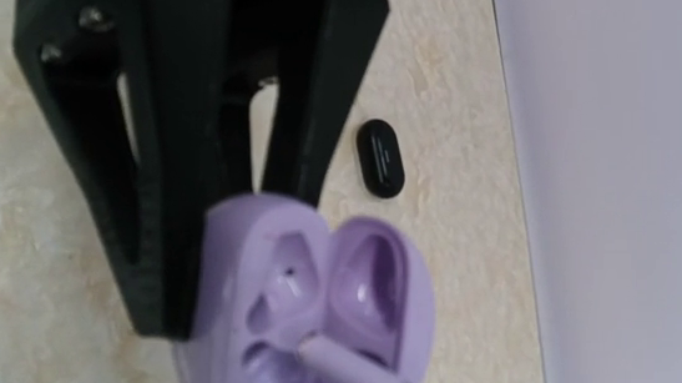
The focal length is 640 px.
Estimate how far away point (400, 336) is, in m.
0.111
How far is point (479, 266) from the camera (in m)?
0.633
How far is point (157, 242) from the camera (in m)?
0.112
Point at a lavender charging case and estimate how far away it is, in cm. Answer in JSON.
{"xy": [316, 316], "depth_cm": 11.7}
